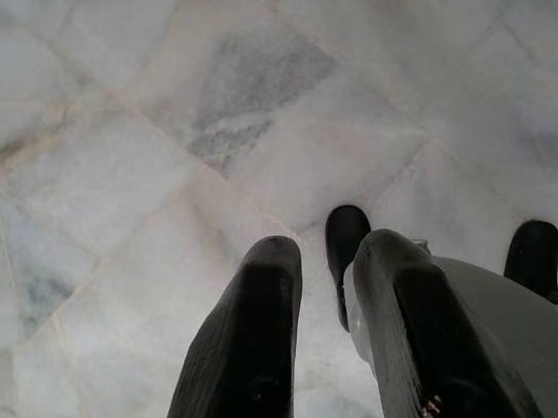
From where this photo was taken, how far away is pixel 274,123?
Options: 66.3 cm | 43.8 cm
-> 66.3 cm
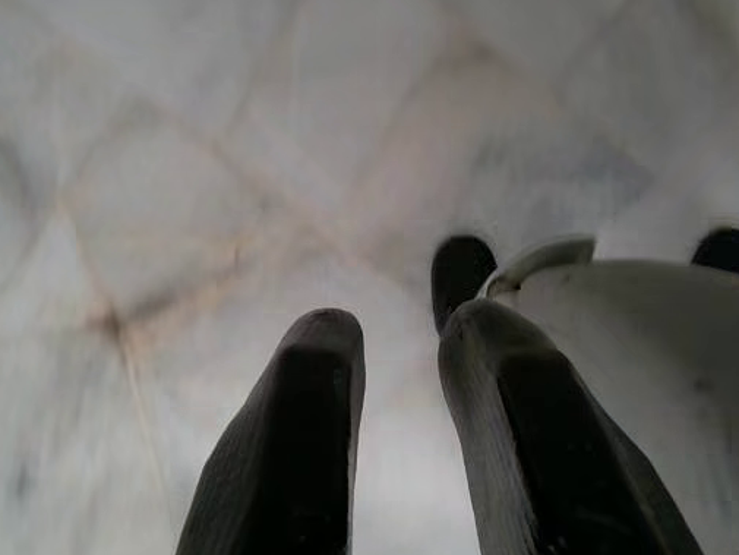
From where this photo was taken, how far away is pixel 357,205?
Options: 63.6 cm | 97.6 cm
-> 63.6 cm
